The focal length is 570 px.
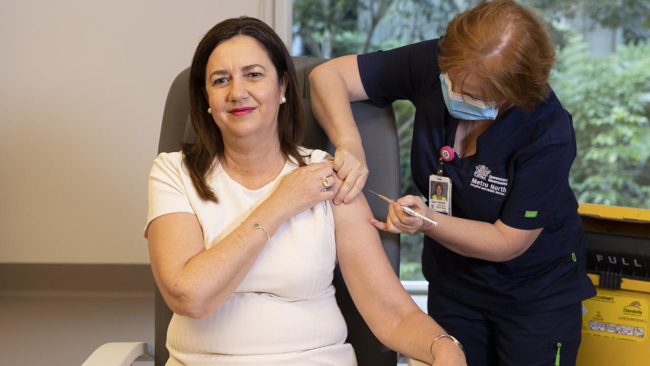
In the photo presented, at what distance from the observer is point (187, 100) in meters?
1.67

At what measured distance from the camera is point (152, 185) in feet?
4.64

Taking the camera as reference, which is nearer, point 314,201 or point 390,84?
point 314,201

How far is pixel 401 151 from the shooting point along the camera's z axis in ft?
10.1

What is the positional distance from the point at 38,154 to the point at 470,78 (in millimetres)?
2207

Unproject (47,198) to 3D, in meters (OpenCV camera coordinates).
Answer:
(-1.35, 0.08, 2.80)

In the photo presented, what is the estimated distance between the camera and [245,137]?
1.42 m

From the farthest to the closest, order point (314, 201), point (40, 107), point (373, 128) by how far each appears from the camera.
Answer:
point (40, 107), point (373, 128), point (314, 201)

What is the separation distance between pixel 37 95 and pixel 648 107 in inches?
121

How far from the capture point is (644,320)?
73.3 inches

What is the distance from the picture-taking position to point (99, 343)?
2.69 metres

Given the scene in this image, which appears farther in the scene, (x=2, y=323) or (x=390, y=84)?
(x=2, y=323)

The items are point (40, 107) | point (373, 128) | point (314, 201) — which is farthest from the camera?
point (40, 107)

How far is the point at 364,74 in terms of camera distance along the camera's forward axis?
167cm

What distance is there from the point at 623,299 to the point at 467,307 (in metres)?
0.59

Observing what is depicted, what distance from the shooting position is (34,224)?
2818mm

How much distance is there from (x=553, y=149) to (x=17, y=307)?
2.83m

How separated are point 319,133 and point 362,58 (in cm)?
26

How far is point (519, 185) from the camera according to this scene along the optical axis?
1492mm

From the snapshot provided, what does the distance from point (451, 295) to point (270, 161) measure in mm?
690

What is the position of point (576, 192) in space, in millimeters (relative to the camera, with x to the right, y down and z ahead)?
(1376, 54, 3146)

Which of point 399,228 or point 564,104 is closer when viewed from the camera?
point 399,228

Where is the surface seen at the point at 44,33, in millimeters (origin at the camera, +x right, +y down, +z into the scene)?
(-1294, -688, 2648)
